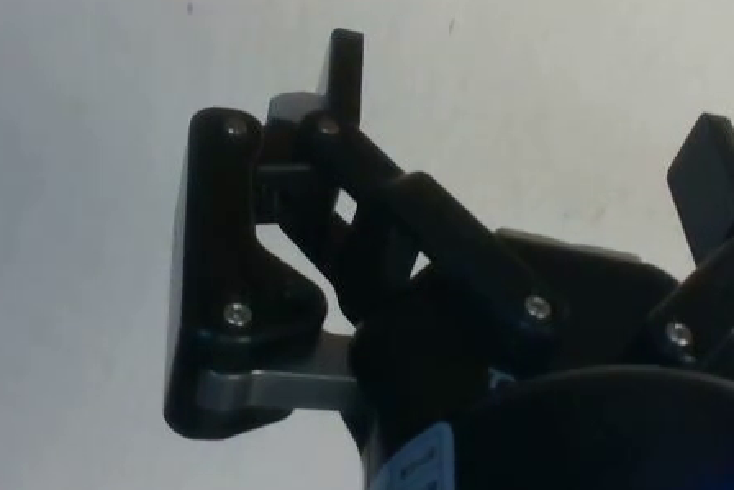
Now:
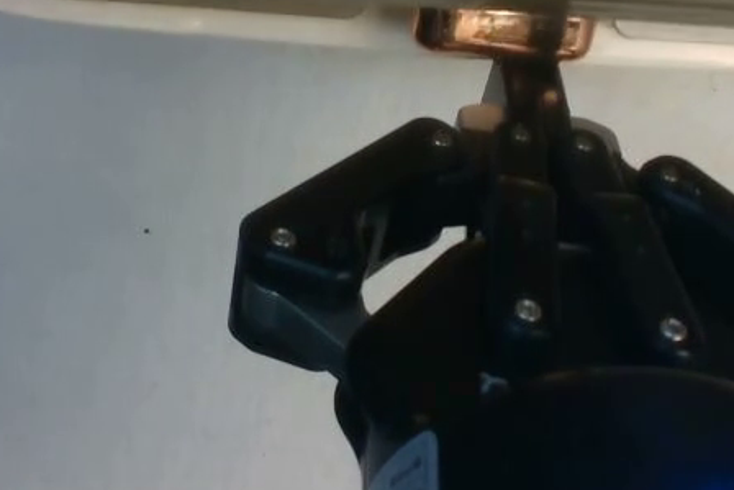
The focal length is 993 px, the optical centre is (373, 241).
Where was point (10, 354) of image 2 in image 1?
[53, 129]
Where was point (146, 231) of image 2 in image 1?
[190, 8]
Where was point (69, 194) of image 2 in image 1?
out of view
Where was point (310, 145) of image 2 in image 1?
out of view
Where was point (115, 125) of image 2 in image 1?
out of view
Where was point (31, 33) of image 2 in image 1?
out of view
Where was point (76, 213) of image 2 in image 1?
out of view
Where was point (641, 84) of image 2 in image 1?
out of view
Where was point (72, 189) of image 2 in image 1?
out of view
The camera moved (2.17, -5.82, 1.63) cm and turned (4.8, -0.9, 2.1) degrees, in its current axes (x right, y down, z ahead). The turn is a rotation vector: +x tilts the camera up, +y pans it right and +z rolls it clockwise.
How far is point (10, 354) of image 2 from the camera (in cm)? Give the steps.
Match in image 1: (53, 129)
Lens distortion: small
With the camera's turn undone = (53, 129) rotated by (-4.8, 0.9, -2.1) degrees = (69, 224)
Shift in y = 224 - 354 = -130 px
Pixels from centre = 224 - 241 = -17 px
Depth = (focal length · move down - pixels from centre · move ahead) / shift = (993 · (-5.82) - (-17) · 1.63) / (-130) = (-5779.26 - (-27.71)) / (-130) = -5751.55 / (-130) = 44.2 cm
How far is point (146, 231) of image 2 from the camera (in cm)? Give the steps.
Match in image 1: (190, 8)
Lens distortion: small
With the camera's turn undone = (190, 8) rotated by (-4.8, 0.9, -2.1) degrees = (202, 101)
Shift in y = 101 - 231 = -130 px
Pixels from centre = 101 - 241 = -140 px
Depth = (focal length · move down - pixels from centre · move ahead) / shift = (993 · (-5.82) - (-140) · 1.63) / (-130) = (-5779.26 - (-228.2)) / (-130) = -5551.06 / (-130) = 42.7 cm
